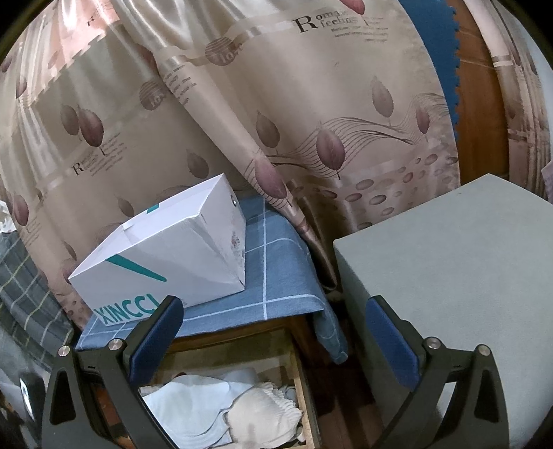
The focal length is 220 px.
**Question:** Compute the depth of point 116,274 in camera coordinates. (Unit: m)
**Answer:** 0.223 m

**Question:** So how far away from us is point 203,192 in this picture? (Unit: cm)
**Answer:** 41.7 cm

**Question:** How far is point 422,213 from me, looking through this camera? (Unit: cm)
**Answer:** 31.3 cm

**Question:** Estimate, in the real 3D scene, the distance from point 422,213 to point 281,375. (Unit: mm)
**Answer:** 391 mm

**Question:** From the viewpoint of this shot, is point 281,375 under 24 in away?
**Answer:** yes

